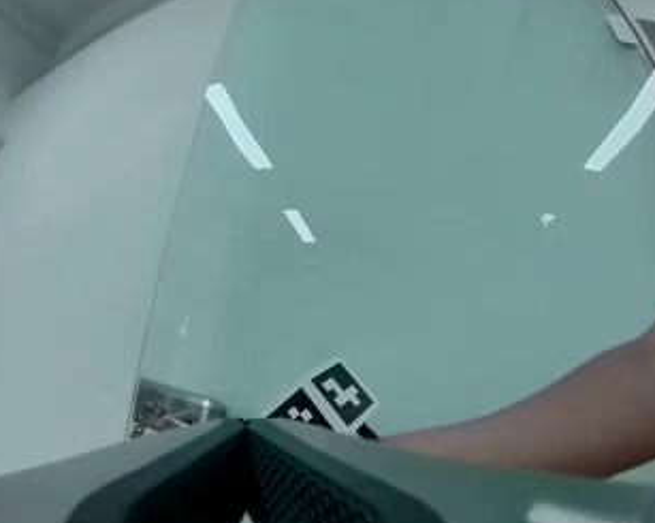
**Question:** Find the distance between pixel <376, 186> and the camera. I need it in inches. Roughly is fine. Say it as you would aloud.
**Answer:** nineteen inches

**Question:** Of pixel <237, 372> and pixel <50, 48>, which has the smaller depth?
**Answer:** pixel <237, 372>

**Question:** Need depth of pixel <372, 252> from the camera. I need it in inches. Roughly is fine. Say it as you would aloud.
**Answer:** eighteen inches

